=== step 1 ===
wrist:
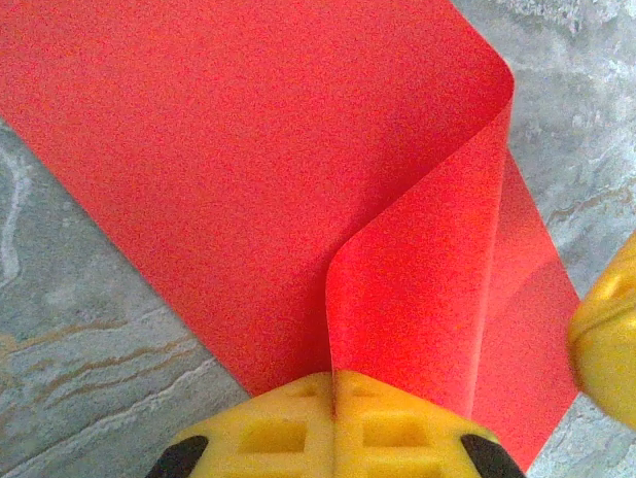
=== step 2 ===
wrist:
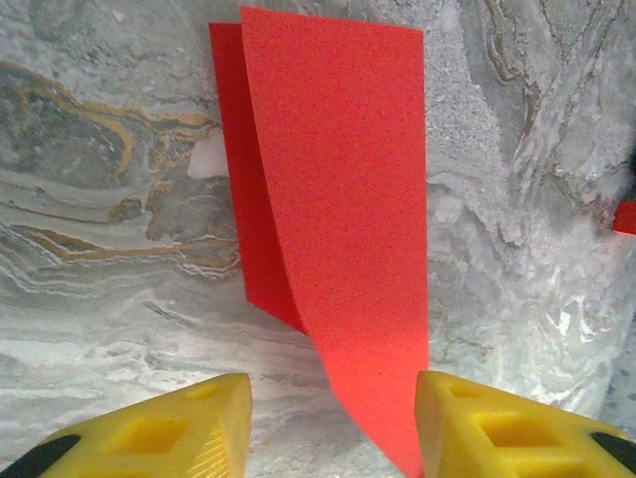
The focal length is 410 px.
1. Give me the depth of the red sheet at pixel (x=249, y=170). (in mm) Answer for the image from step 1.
Roughly 85 millimetres.
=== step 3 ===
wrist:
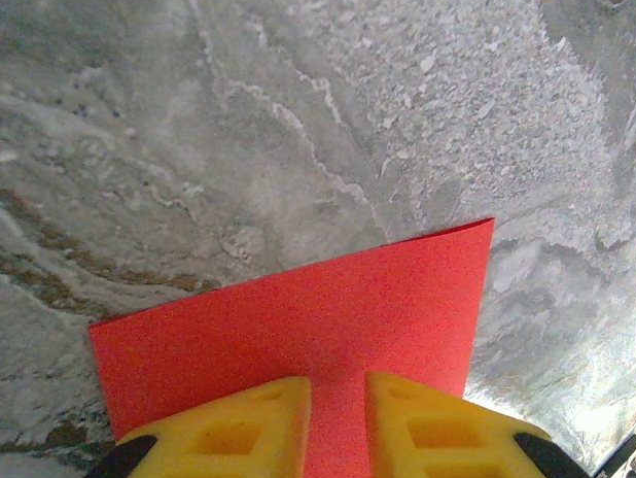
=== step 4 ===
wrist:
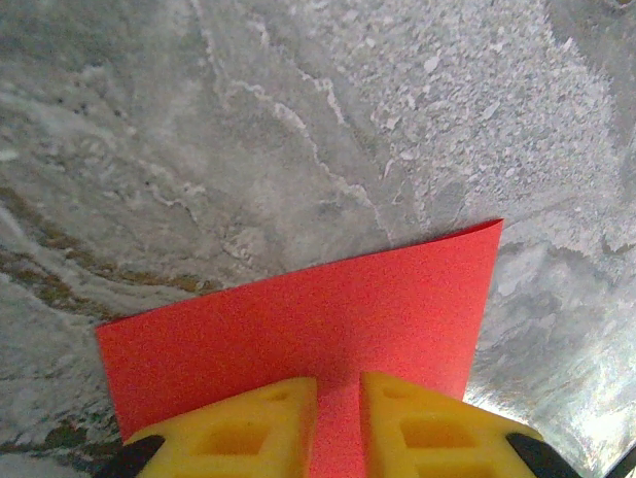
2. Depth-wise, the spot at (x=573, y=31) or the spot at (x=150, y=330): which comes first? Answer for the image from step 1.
The spot at (x=150, y=330).
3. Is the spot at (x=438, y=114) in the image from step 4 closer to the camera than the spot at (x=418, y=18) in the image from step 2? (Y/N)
Y.
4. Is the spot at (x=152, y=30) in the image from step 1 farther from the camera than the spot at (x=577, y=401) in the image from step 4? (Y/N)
N.
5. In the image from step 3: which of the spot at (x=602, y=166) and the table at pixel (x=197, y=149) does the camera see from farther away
The spot at (x=602, y=166).
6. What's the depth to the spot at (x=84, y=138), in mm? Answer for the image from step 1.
Roughly 72 millimetres.
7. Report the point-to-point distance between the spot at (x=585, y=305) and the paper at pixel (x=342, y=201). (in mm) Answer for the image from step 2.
Roughly 354 millimetres.
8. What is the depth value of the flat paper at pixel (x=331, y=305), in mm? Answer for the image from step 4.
Roughly 84 millimetres.
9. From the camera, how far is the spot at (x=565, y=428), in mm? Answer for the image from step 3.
Roughly 244 millimetres.
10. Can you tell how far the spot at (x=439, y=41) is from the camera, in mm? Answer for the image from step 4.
Roughly 76 millimetres.
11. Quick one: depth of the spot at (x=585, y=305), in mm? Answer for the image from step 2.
Roughly 391 millimetres.
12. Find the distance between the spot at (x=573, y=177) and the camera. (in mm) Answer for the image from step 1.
Roughly 132 millimetres.
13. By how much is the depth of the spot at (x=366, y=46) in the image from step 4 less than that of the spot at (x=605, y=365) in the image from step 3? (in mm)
174 millimetres.
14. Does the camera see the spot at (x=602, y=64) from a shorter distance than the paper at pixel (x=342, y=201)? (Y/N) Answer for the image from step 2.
N.
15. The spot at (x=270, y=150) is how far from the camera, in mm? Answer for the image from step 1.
Roughly 87 millimetres.
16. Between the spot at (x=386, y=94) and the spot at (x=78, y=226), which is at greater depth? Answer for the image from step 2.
The spot at (x=386, y=94).
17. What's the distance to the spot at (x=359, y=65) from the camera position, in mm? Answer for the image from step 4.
Roughly 68 millimetres.
